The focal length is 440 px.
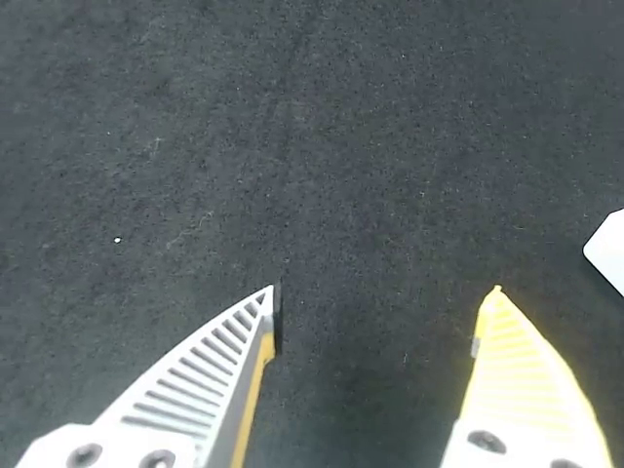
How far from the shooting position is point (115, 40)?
0.251 m

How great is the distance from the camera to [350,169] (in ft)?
0.745

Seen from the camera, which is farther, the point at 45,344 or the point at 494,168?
the point at 494,168

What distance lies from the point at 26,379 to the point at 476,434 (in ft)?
0.581

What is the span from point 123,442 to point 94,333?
0.416 ft

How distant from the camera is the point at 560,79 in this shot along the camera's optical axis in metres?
0.262

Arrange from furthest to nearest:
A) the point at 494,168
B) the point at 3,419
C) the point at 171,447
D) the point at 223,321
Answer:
1. the point at 494,168
2. the point at 3,419
3. the point at 223,321
4. the point at 171,447

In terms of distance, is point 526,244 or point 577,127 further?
point 577,127

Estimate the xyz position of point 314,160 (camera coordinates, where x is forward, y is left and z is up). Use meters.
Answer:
(0.228, -0.002, 0.038)

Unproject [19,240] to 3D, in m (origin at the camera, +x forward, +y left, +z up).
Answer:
(0.201, 0.132, -0.003)

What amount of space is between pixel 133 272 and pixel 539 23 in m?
0.283

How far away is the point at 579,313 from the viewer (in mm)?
202

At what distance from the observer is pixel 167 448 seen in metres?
0.074

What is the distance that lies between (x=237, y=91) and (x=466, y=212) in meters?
0.138

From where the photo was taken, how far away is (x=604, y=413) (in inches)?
7.23

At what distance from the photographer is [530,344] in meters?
0.102

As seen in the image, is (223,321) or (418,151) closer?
(223,321)

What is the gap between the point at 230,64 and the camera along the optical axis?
25.0 cm

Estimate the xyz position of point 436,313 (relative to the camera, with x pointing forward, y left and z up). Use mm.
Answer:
(199, -57, -36)

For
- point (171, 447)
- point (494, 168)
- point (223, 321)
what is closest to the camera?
point (171, 447)

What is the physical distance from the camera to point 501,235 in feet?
0.709

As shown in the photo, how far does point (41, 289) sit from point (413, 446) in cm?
17.0

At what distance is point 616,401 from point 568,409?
0.454 ft
